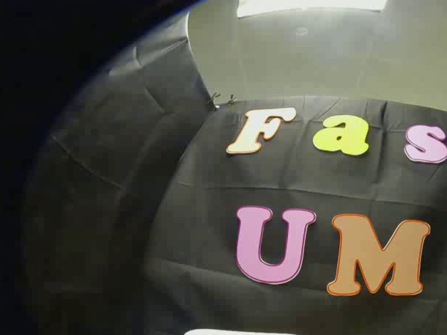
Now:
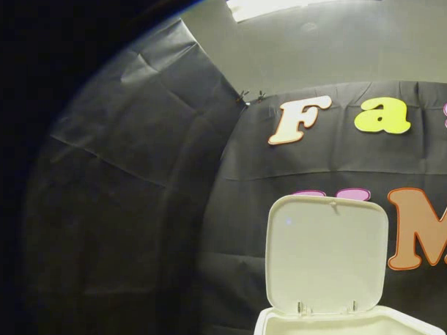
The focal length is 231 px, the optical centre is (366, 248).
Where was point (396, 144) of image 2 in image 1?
[350, 166]
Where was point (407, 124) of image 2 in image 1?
[365, 146]
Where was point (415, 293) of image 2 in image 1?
[354, 318]
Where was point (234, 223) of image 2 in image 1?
[181, 232]
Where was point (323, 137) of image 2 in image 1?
[279, 151]
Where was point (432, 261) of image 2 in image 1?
[372, 289]
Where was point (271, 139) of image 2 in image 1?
[229, 148]
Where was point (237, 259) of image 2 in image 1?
[182, 268]
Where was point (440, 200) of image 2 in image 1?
[386, 228]
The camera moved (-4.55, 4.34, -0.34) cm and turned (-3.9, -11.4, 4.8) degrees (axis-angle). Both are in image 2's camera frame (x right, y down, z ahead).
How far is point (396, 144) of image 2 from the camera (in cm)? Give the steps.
Same point in image 1: (350, 166)
Lens distortion: too large to triangulate
Depth ≈ 77.7 cm
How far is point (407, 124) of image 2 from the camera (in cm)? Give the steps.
Same point in image 1: (365, 146)
Lens distortion: too large to triangulate
Depth ≈ 77.2 cm
